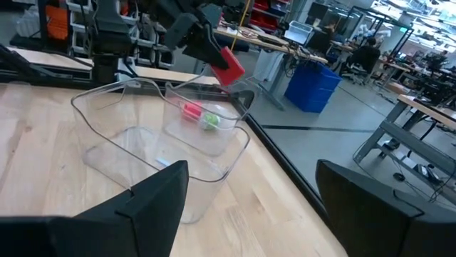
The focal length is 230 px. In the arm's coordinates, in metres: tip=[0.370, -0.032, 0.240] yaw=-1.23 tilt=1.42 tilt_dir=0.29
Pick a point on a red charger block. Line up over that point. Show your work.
Red charger block: pixel (226, 75)
Going straight down, the gripper lands: below the image
Offset right in the image ~ 0.001 m
Offset up in the image ~ 0.322 m
Image right, in the arm's axes = (cos(yaw), sin(yaw)) = (cos(-1.23), sin(-1.23)) = (0.334, -0.942)
Image up, in the arm's axes = (-sin(yaw), cos(yaw)) = (0.942, 0.334)
Move = offset right * image right + offset up * image up = 0.001 * (0.334, -0.942) + 0.322 * (0.942, 0.334) = (0.304, 0.107) m
Target = tip + move = (0.370, -0.032) + (0.304, 0.107) = (0.674, 0.075) m
Distance to move = sqrt(0.304**2 + 0.107**2) = 0.322 m
Lined up before moving (within 0.02 m)? 0.322 >= 0.02, so no
